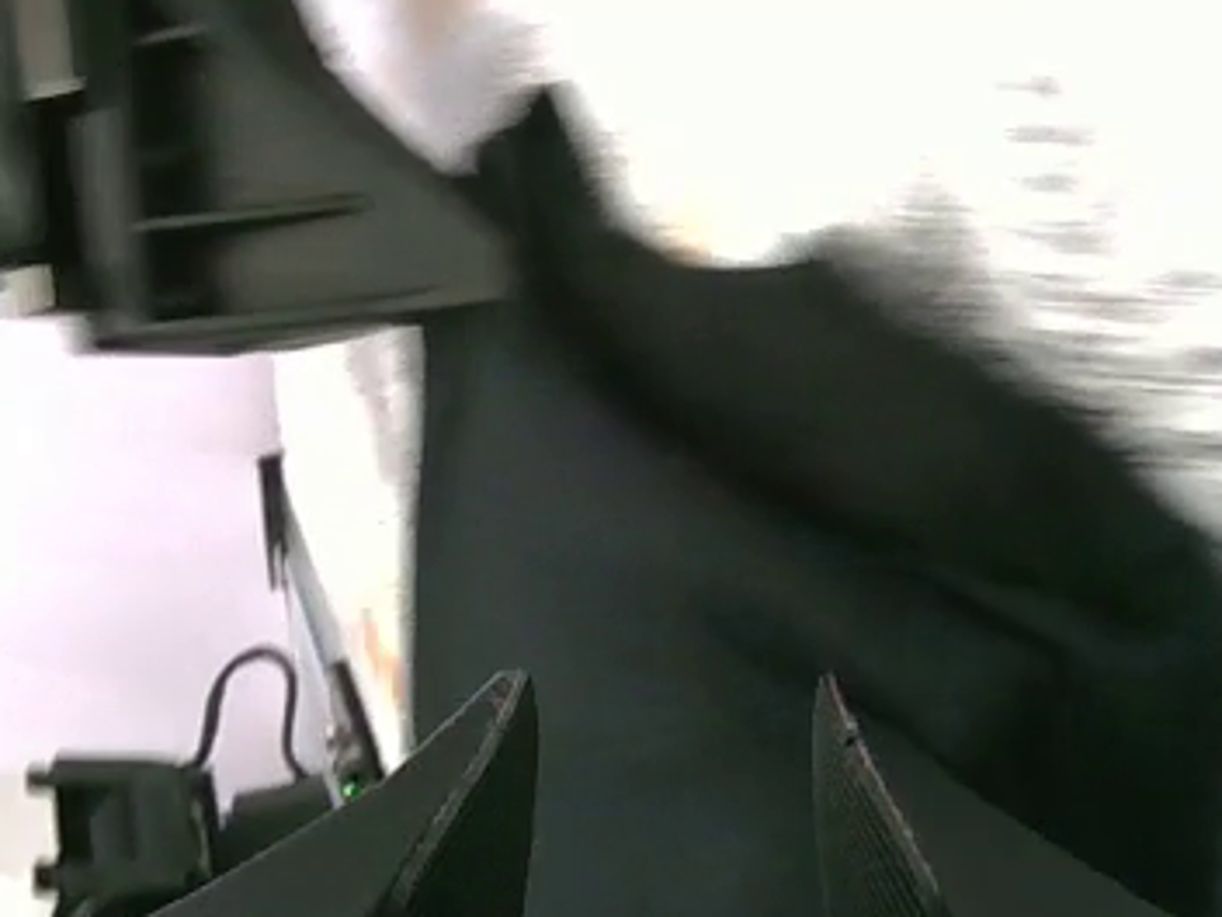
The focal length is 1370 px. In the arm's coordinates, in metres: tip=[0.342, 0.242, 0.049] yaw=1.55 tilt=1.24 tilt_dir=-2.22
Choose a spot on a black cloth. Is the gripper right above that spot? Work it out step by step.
Black cloth: pixel (720, 491)
Spot straight below the gripper: (850, 671)
Error right in the picture ~ -0.030 m
Error up in the picture ~ 0.014 m
Picture right, in the arm's axes = (cos(yaw), sin(yaw)) = (cos(1.55), sin(1.55)) = (0.021, 1.000)
Picture up, in the arm's axes = (-sin(yaw), cos(yaw)) = (-1.000, 0.021)
Move = error right * picture right + error up * picture up = -0.030 * (0.021, 1.000) + 0.014 * (-1.000, 0.021) = (-0.015, -0.030) m
Goal = tip + move = (0.342, 0.242) + (-0.015, -0.030) = (0.327, 0.212) m
Distance to move = sqrt((-0.015)**2 + (-0.030)**2) = 0.034 m
Lined up (within 0.02 m)? 0.034 >= 0.02, so no
